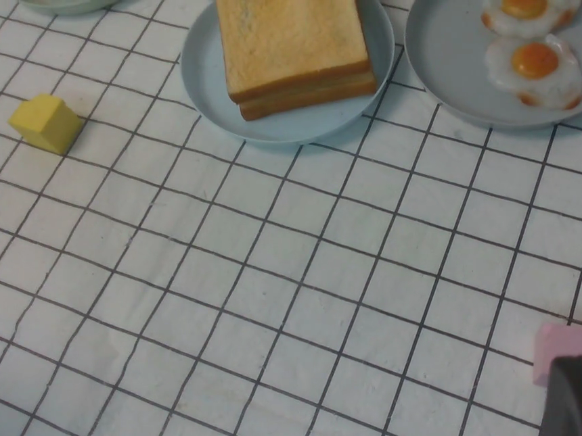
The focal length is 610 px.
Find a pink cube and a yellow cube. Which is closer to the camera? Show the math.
Pink cube: pixel (562, 340), depth ~ 39.2 cm
Yellow cube: pixel (45, 120), depth ~ 51.1 cm
Comparison: 39.2 < 51.1
Closer: pink cube
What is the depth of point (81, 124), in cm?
54.6
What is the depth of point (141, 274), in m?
0.484
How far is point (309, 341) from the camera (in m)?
0.448
